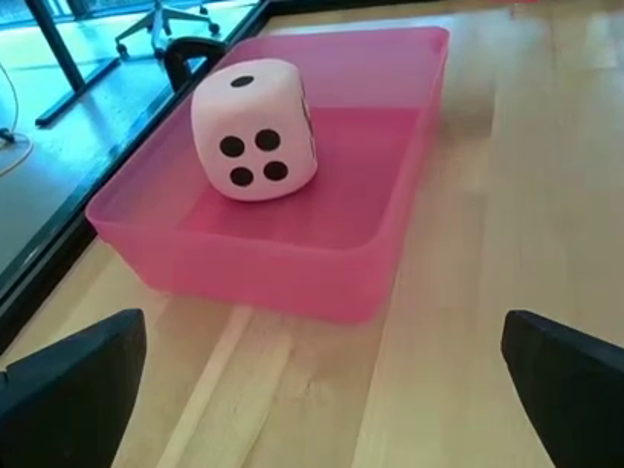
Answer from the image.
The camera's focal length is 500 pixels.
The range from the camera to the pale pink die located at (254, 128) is thirty-three centimetres.
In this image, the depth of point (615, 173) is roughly thirty-four centimetres.
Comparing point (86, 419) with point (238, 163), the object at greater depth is point (238, 163).
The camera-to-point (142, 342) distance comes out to ten centimetres.
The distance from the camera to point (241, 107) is thirty-two centimetres.
